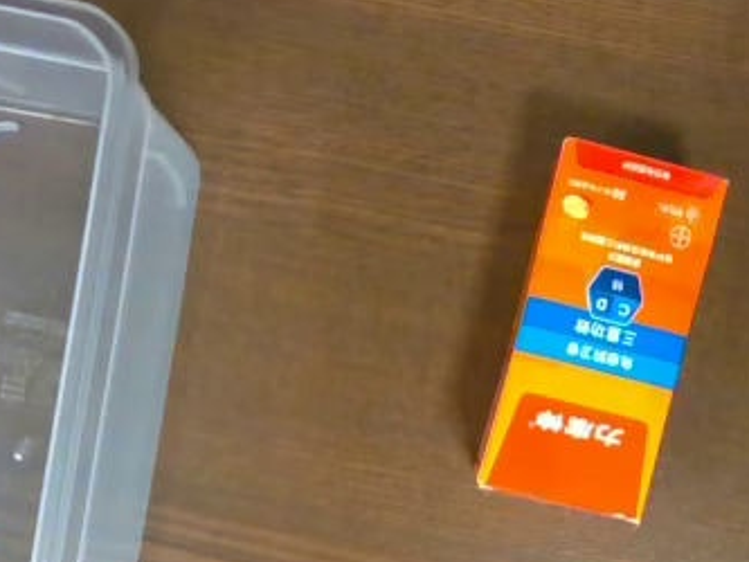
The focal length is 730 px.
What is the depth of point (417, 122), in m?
0.330
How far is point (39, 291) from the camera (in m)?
0.326
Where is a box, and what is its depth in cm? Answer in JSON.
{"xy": [633, 210], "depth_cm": 29.2}
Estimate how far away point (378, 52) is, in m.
0.329
